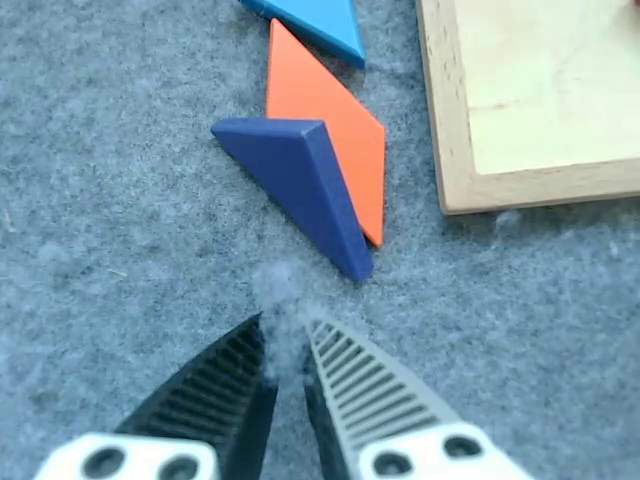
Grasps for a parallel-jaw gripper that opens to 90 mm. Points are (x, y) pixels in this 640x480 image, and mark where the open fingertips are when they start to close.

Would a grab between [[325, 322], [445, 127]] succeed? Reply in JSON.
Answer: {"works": false, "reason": "misses"}

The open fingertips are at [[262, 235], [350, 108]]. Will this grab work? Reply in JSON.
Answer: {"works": true}

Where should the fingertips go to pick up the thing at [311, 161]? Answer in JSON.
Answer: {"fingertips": [[256, 208], [351, 118]]}

